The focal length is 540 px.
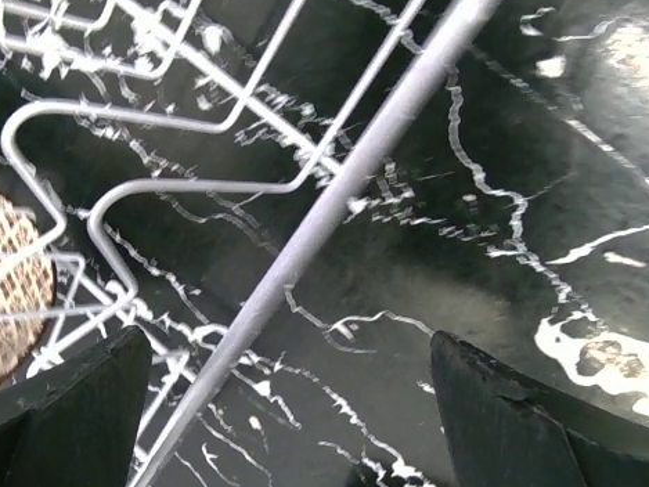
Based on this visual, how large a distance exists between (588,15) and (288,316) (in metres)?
0.148

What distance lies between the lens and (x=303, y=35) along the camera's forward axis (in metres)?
0.191

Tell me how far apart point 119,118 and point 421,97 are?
12.7 cm

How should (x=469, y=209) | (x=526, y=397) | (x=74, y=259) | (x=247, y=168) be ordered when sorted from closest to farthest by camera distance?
(x=526, y=397) < (x=469, y=209) < (x=247, y=168) < (x=74, y=259)

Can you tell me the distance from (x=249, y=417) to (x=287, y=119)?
0.452ft

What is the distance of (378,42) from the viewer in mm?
183

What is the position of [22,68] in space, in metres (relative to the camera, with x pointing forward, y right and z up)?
(0.238, -0.135, 0.078)

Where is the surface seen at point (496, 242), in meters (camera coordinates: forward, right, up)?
(0.188, 0.059, 0.000)

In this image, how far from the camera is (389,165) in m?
0.193

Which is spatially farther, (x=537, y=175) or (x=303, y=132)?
(x=303, y=132)

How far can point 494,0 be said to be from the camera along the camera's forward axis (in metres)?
0.168

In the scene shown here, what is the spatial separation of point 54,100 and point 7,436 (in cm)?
20.3

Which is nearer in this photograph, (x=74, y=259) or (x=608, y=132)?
(x=608, y=132)

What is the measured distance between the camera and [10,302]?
0.744 feet

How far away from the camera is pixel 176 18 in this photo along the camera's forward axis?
20.6cm

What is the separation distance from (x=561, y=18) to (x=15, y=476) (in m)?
0.176

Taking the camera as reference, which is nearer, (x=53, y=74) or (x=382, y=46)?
(x=382, y=46)

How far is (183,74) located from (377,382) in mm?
145

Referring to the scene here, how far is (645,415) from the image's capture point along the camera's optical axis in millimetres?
186

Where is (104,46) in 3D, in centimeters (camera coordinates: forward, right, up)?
(22.1, -9.0, 8.1)

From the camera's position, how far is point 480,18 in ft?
0.561

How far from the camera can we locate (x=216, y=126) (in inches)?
8.38

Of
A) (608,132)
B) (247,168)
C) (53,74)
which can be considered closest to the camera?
(608,132)
